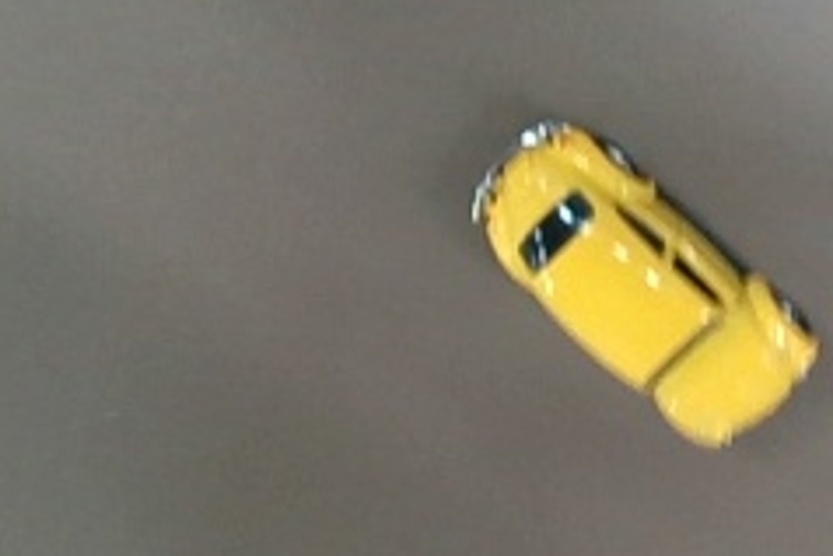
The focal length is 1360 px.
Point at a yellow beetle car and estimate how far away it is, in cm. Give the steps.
Position in the image: (579, 225)
Opposite edges: (504, 159), (776, 406)
Apparent span = sqrt((776 - 504)^2 + (406 - 159)^2) = 367 px
Actual span ≈ 10.5 cm
Distance from the camera = focal length * actual span / apparent span = 1360 * 10.5 / 367 = 38.9 cm
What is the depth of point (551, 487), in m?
0.435
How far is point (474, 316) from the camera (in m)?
0.419
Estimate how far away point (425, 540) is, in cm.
44.6
